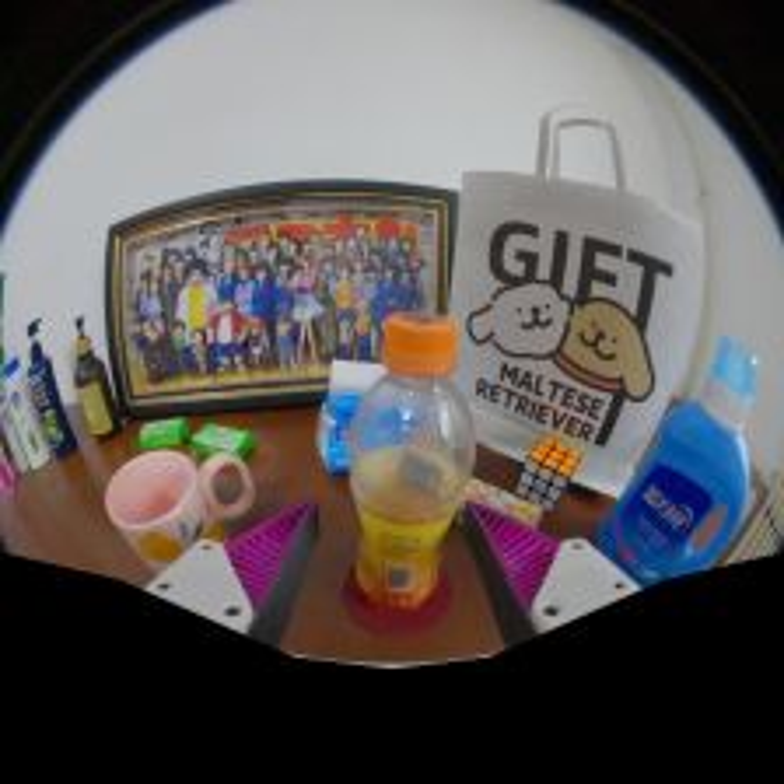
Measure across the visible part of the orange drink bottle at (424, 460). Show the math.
Real size ≈ 5.7 cm
Edge pixels: (351, 460), (474, 460)
Size in pixels = 474 − 351 = 123 px
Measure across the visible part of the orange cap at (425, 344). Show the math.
Real size ≈ 2.8 cm
Edge pixels: (386, 344), (456, 344)
Size in pixels = 456 − 386 = 70 px
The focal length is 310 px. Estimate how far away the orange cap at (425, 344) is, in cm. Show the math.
Depth = focal length × real size / size in pixels = 310 × 2.8 / 70 = 12.4 cm
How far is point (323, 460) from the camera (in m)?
0.346
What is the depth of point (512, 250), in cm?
29.7
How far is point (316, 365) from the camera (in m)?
0.466
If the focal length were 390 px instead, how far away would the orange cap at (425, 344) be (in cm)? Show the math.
Depth = focal length × real size / size in pixels = 390 × 2.8 / 70 = 15.6 cm
